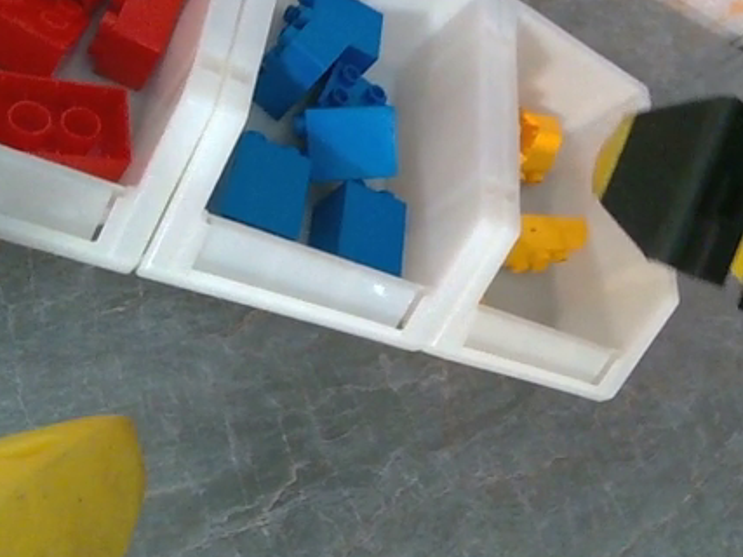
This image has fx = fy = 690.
Suppose the blue lego at 357,227 is pushed on its right side, camera view. Does it slide toward the yellow toy brick at 538,131? No.
To widen the gap between the blue lego at 357,227 and the yellow toy brick at 538,131 by nudging only the yellow toy brick at 538,131, which side of the yellow toy brick at 538,131 do you touch, left or right, in the camera's view? Left.
